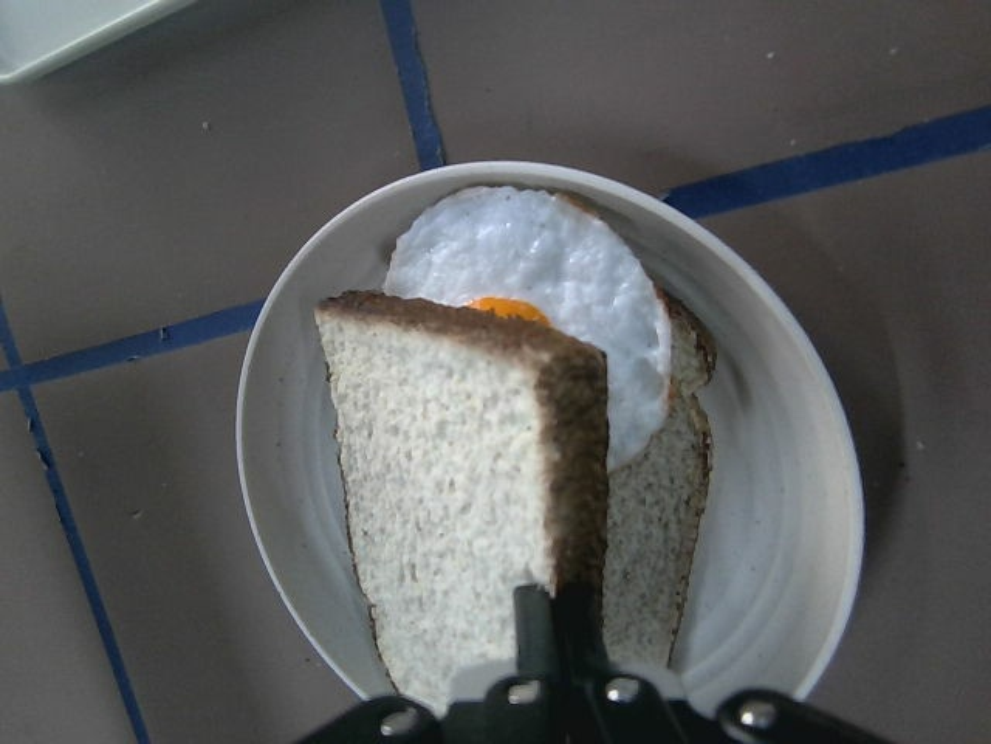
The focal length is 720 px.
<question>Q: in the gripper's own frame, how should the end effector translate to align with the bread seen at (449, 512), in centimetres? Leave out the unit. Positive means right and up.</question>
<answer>-2.3, 2.4</answer>
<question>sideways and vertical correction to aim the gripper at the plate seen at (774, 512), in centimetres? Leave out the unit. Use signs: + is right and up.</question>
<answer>6.8, 1.1</answer>
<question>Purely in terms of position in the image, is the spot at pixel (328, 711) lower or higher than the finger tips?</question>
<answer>lower</answer>
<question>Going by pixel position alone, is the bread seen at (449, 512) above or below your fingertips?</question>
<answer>above</answer>
